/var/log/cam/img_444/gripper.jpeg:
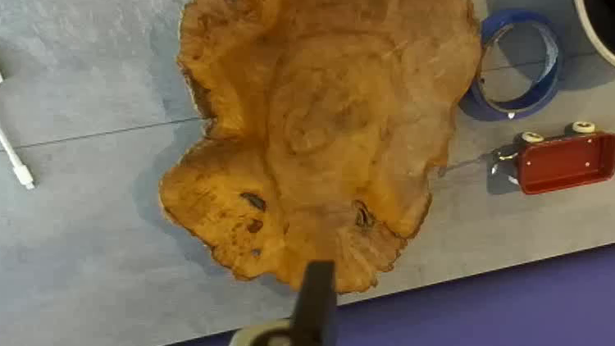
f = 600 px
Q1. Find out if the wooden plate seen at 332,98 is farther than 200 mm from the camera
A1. Yes.

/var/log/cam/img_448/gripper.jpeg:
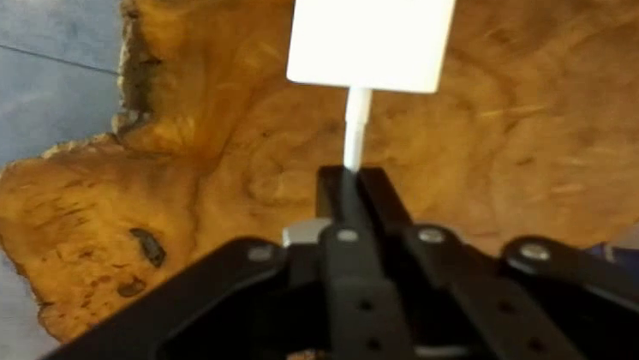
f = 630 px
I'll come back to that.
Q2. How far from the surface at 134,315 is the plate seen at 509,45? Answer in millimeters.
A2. 214

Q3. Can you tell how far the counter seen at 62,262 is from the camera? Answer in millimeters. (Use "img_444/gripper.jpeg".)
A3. 566

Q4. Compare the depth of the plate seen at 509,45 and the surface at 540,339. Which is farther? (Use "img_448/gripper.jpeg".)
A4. plate seen at 509,45

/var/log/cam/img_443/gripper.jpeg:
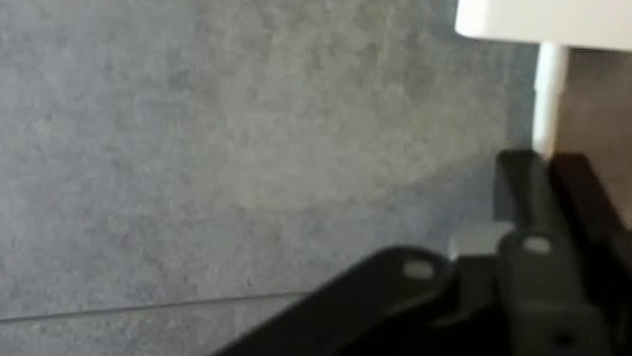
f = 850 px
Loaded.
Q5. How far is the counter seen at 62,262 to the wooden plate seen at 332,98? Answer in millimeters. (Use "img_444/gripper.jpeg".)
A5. 282

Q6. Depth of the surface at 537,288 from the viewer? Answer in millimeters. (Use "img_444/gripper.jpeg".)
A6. 634

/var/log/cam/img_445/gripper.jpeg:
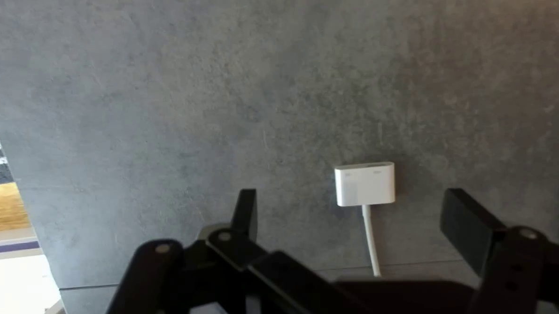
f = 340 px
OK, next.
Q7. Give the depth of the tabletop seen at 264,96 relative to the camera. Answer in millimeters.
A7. 222

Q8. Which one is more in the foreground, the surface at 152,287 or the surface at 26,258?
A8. surface at 152,287

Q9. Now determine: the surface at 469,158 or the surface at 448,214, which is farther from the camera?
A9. surface at 469,158

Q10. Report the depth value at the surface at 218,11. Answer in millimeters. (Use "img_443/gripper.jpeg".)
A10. 158

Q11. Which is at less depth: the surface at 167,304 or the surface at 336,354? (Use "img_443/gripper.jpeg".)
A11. surface at 336,354

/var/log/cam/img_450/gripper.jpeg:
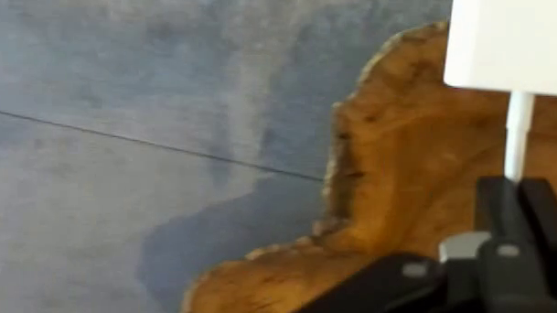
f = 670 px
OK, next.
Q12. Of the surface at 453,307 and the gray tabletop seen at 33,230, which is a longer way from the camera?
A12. gray tabletop seen at 33,230

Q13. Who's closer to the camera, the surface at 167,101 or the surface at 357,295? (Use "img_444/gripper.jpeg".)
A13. surface at 167,101

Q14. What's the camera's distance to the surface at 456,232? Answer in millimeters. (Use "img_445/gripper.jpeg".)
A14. 146

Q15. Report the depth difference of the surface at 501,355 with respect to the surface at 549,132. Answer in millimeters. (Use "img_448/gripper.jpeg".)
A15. -201

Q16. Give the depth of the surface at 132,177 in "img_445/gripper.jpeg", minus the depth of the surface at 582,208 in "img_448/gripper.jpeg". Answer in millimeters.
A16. -51

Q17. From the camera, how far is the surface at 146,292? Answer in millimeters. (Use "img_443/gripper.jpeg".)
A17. 183

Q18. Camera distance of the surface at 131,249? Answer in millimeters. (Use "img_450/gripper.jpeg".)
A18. 361

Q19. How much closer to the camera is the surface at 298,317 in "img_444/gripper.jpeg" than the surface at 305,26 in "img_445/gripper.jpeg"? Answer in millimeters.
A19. 80

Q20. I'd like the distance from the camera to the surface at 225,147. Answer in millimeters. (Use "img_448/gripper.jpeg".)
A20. 284

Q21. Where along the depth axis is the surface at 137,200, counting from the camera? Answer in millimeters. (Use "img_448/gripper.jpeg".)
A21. 284

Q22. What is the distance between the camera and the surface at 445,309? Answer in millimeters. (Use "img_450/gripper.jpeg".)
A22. 118

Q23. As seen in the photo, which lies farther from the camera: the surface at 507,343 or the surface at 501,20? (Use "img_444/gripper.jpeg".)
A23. surface at 507,343

